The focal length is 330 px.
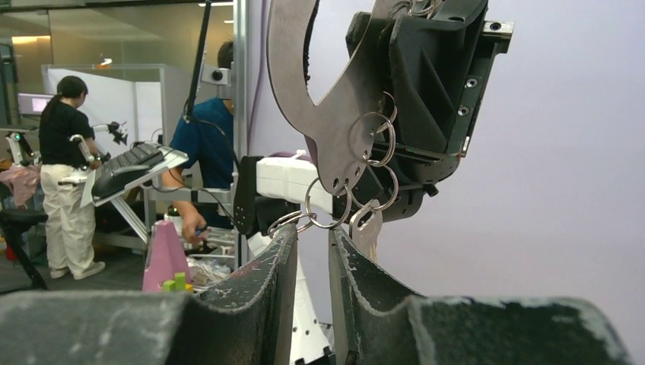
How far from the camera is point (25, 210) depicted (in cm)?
251.8

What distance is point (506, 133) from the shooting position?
25.02 inches

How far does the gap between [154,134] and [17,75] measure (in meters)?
1.666

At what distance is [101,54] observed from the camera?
329.9 cm

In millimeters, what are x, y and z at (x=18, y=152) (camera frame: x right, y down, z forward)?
(-2403, -255, 2567)

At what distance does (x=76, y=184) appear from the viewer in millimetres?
2500

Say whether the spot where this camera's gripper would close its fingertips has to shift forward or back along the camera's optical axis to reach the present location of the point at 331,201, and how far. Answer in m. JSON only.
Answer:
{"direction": "forward", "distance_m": 0.198}

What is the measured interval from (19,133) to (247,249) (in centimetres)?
294.1

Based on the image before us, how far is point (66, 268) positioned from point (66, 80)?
1.508 m

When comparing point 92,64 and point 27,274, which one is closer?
point 27,274

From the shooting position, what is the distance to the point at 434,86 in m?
0.177

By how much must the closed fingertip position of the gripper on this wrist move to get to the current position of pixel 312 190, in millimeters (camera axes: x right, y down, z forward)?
(-9, -14, 241)

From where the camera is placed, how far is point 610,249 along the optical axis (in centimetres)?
62.2

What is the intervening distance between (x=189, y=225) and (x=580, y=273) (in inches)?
47.58

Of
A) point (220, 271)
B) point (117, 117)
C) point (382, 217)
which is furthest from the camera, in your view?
point (117, 117)

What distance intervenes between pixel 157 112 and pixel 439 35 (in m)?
3.504

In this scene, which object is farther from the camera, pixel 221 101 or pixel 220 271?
pixel 220 271

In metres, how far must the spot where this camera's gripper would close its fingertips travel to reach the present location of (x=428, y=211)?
0.593

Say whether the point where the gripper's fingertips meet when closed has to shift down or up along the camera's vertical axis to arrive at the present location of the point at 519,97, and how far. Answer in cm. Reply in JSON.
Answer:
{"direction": "up", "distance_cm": 18.6}

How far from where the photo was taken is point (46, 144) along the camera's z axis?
2.481 metres

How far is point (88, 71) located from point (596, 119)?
13.399ft

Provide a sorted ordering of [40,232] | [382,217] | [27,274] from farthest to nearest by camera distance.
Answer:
[40,232] > [27,274] > [382,217]

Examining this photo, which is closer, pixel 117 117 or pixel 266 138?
pixel 266 138

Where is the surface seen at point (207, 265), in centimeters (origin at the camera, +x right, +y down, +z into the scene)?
(-36.2, 25.2, 102.9)

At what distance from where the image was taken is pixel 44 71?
10.891 ft

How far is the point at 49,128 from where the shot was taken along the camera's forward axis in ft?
8.090

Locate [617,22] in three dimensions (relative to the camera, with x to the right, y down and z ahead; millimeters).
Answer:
(513, -283, 568)
